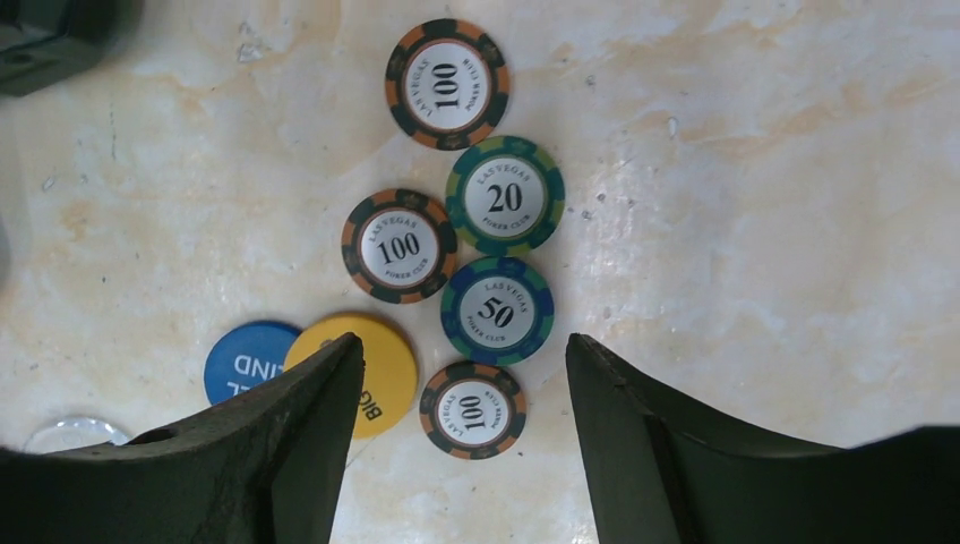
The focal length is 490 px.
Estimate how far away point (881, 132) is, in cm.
15.7
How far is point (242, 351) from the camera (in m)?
0.178
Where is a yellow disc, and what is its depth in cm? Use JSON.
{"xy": [388, 393], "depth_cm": 17.8}
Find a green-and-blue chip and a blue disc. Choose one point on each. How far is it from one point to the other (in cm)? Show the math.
Green-and-blue chip: pixel (505, 181), depth ≈ 16.3 cm
Blue disc: pixel (248, 354), depth ≈ 17.8 cm
Gap in the image plane ≈ 11.0 cm
Depth gap = 17.8 − 16.3 = 1.5 cm
Straight-line distance = √(gap in the image plane² + depth gap²) = √(11.0² + 1.5²) = 11.1 cm
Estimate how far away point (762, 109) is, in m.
0.157
